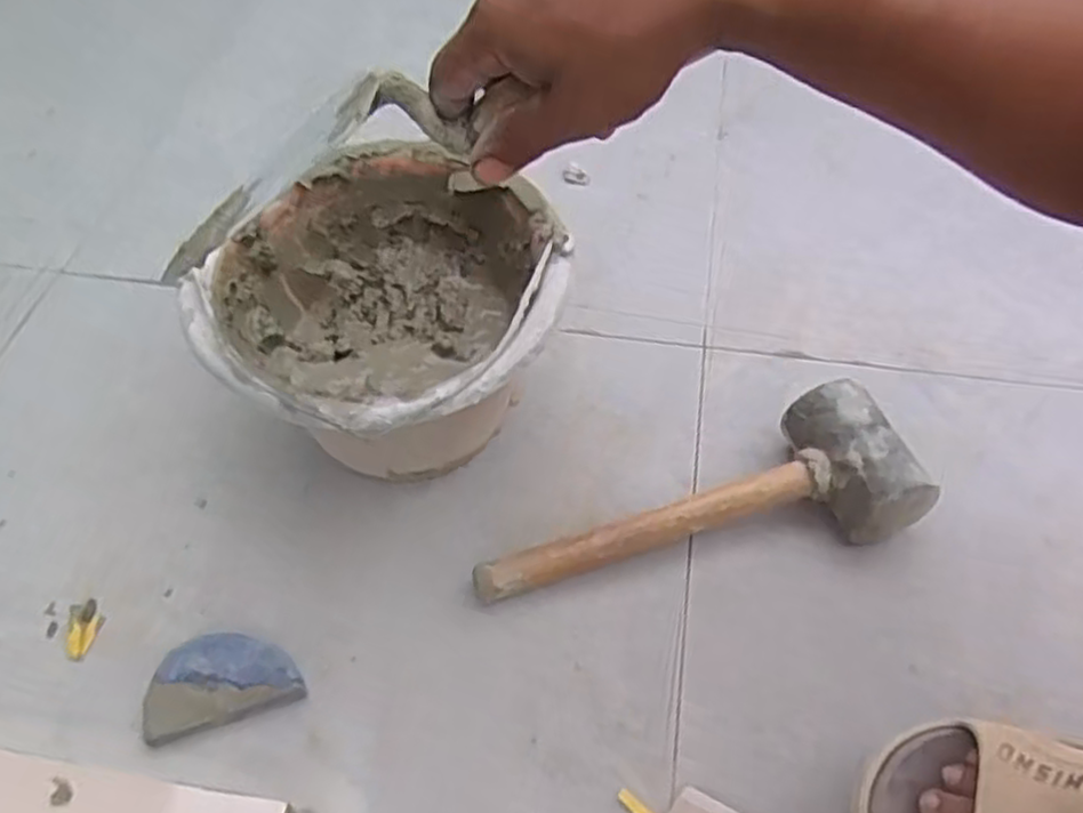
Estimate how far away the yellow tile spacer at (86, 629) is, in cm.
55.6
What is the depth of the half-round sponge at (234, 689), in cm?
53.2
